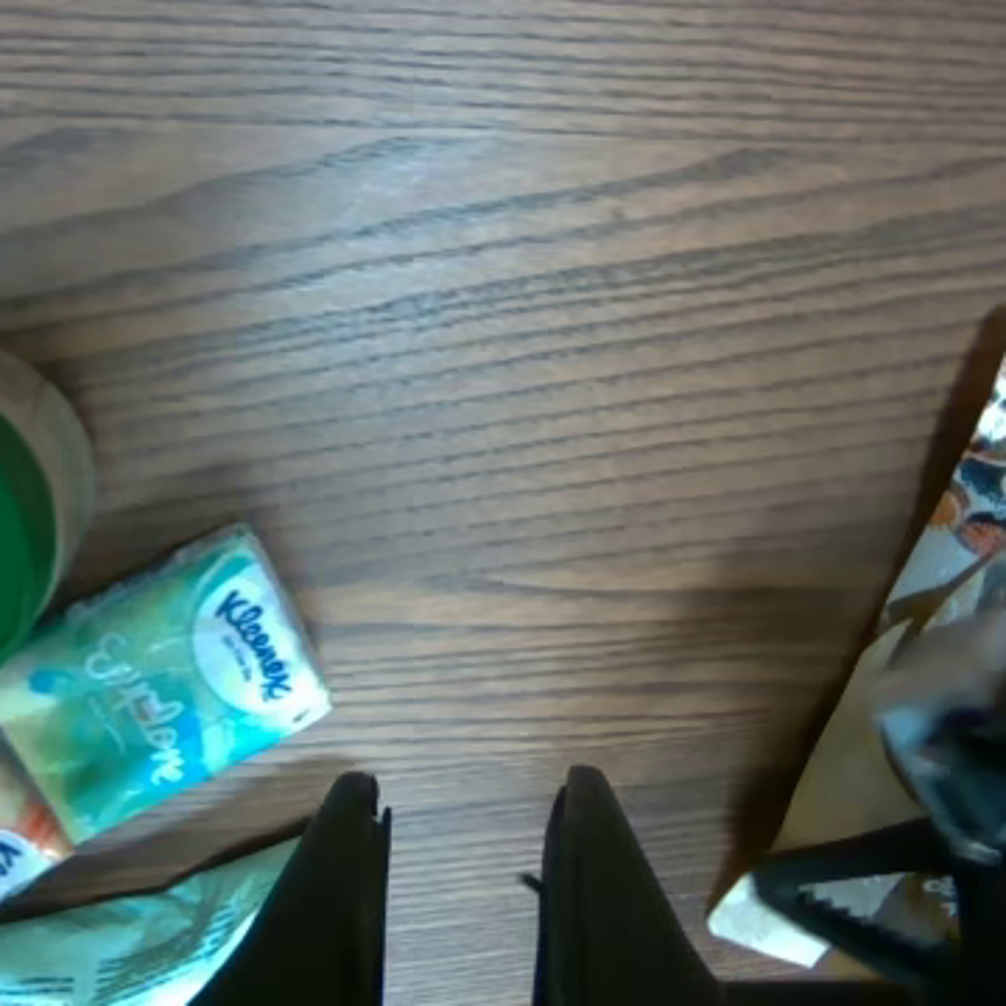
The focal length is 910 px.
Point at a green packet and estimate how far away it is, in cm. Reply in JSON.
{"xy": [163, 683], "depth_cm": 22.0}
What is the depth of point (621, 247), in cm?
25.0
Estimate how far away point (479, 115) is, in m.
0.235
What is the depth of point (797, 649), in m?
0.290
